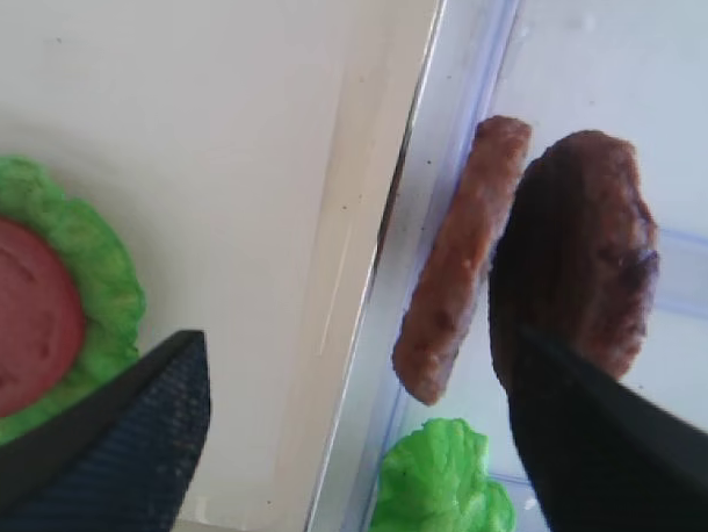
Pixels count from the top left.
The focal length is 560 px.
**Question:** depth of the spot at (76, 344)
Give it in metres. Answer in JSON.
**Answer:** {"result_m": 0.213}

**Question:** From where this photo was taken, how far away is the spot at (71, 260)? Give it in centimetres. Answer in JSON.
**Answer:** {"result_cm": 20.8}

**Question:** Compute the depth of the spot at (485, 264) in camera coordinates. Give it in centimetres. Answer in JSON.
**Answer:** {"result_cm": 13.5}

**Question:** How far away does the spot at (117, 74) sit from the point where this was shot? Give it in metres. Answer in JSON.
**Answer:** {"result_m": 0.210}

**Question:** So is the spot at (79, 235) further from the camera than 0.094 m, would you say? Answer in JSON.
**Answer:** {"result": true}

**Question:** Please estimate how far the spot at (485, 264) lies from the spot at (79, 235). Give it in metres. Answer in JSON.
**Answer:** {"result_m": 0.148}

